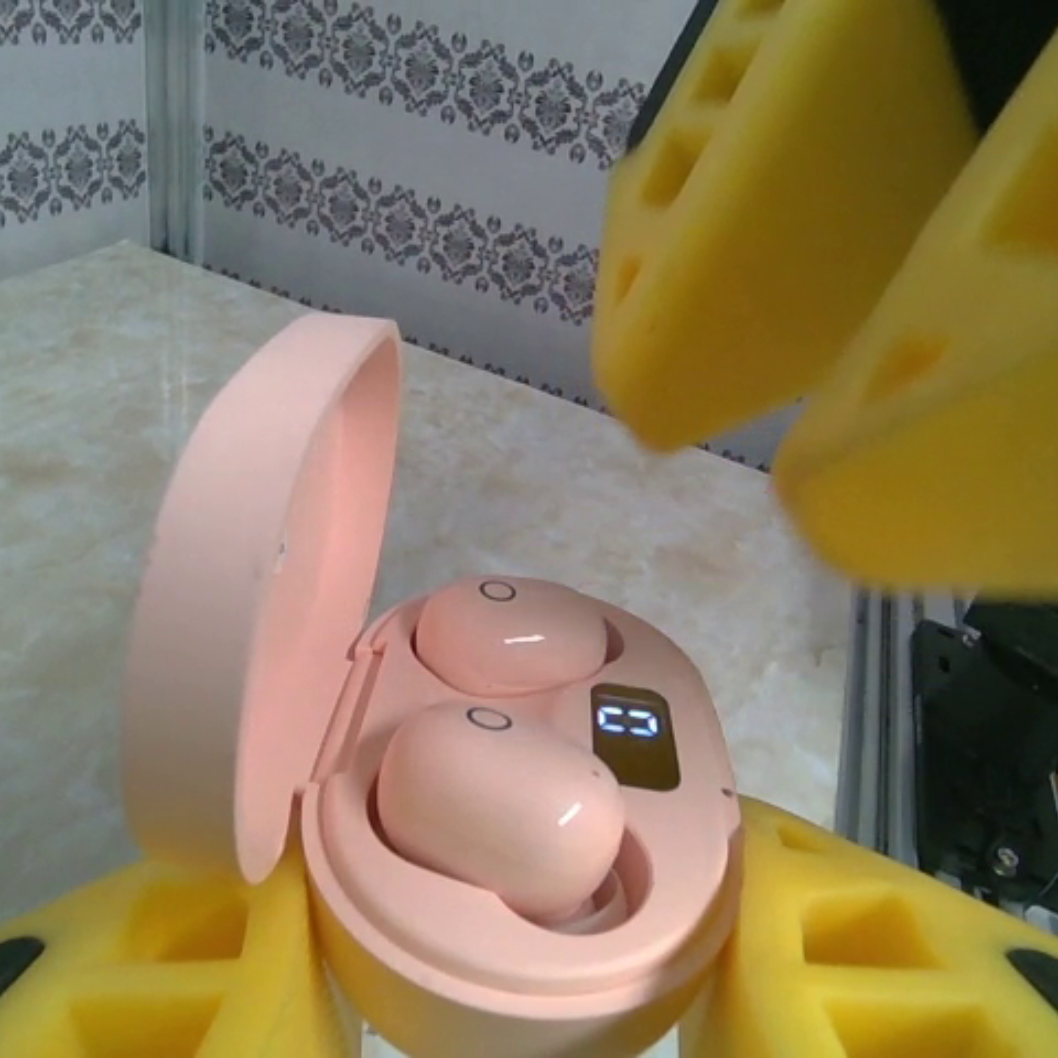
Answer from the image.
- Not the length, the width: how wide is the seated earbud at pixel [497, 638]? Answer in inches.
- 0.8 in
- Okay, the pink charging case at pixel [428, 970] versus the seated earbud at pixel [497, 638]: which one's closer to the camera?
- The pink charging case
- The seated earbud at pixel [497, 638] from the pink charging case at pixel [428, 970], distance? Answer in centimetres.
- 3.8 cm
